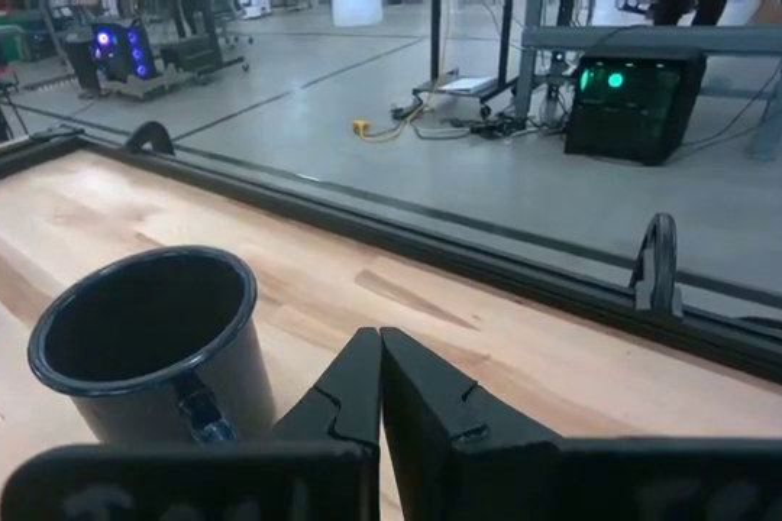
- left-right and up-down from the gripper's centerline to the glossy black mug located at <158, 345> (cm; use signs: + is right and down): [-11.1, +8.4]
- the glossy black mug located at <158, 345> forward distance from tips along the approach axis (cm): 14.1
